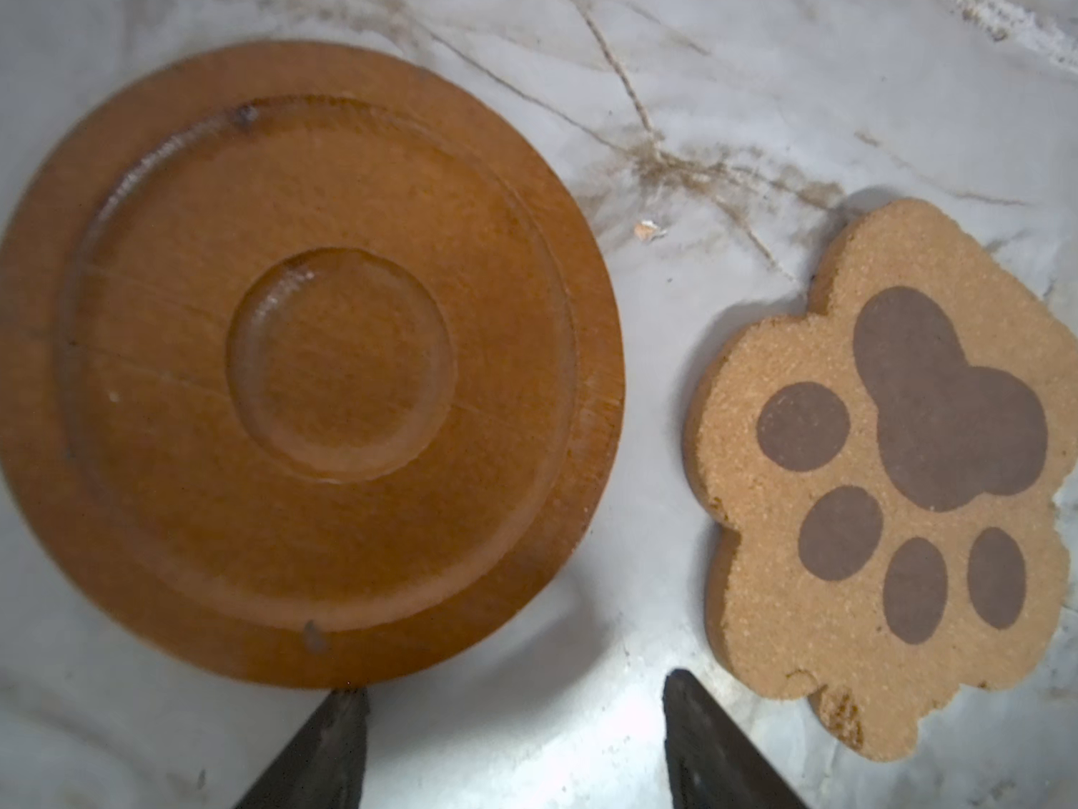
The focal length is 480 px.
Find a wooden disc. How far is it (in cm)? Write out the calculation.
Position in the image: (300, 340)
Edge pixels: (13, 491), (592, 237)
Size in the image = √((592 − 13)² + (491 − 237)²) = 632 px
Physical size ≈ 9.9 cm
Distance from the camera = focal length × physical size ÷ size in the image = 480 × 9.9 ÷ 632 = 7.5 cm
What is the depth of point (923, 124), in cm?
12.0
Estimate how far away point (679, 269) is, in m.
0.10
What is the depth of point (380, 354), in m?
0.08
